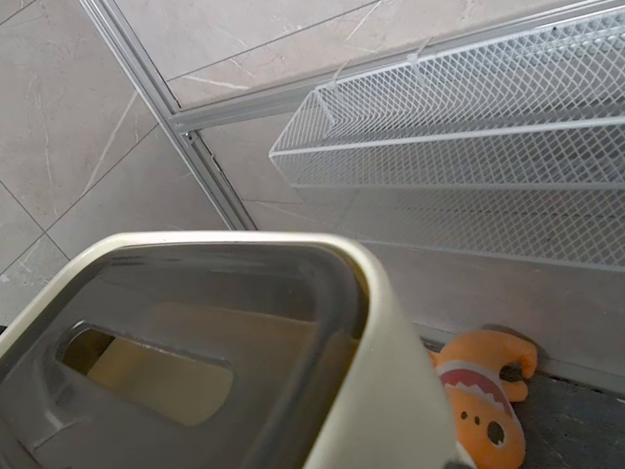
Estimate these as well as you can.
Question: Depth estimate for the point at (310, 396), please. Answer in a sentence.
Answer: It's roughly 10.5 cm from the lens.

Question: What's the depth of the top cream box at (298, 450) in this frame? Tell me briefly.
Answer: About 9.8 cm from the camera.

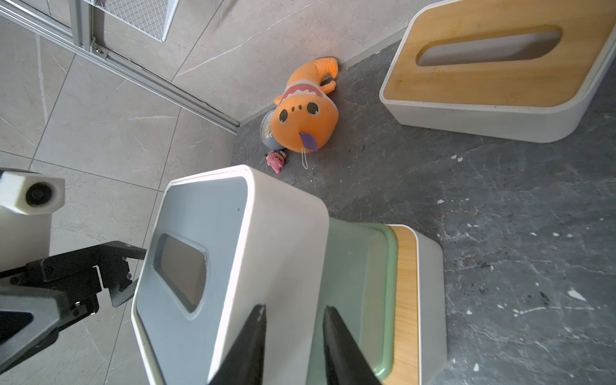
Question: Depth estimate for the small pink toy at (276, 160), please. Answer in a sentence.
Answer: It's roughly 49.5 cm from the lens.

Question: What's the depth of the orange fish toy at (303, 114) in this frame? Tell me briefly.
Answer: About 36.3 cm from the camera.

